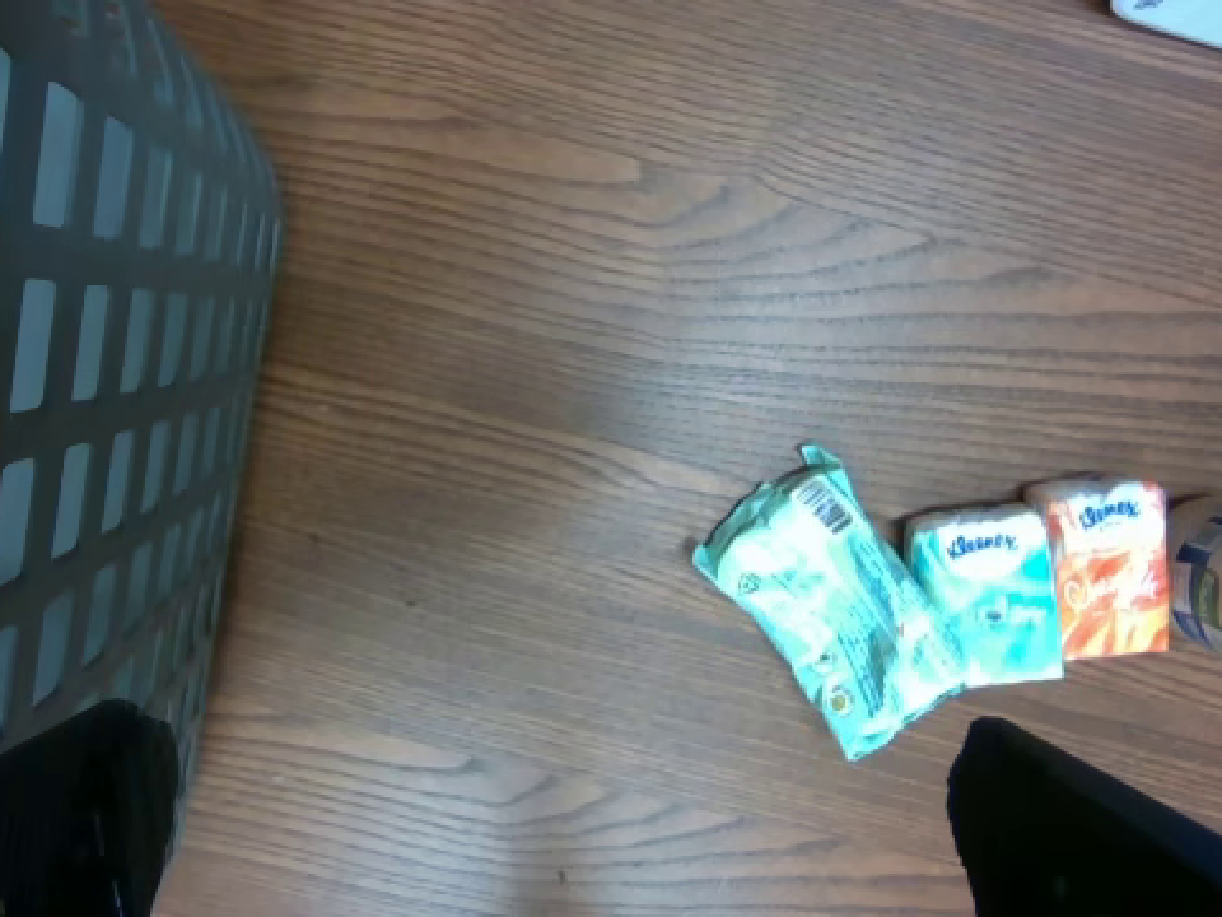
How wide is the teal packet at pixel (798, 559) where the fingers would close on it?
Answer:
approx. 2.5 inches
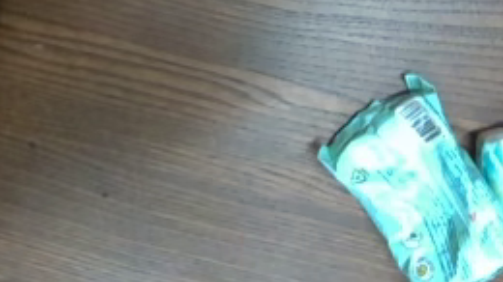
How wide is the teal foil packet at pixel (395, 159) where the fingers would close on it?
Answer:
approx. 2.5 inches
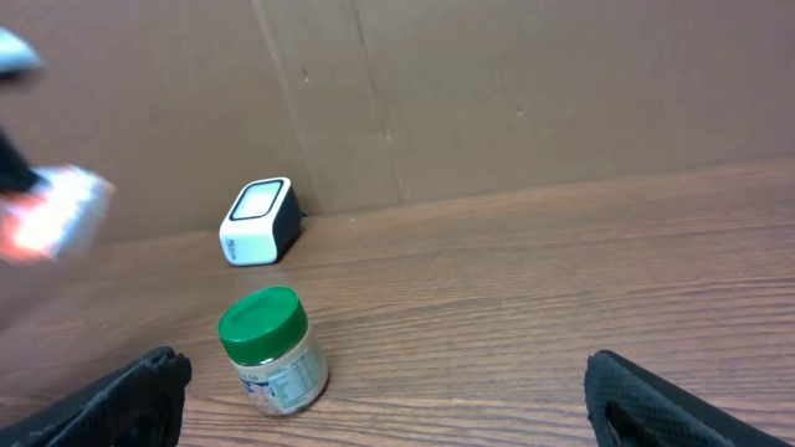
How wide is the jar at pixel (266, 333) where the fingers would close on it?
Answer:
approx. 2.5 inches
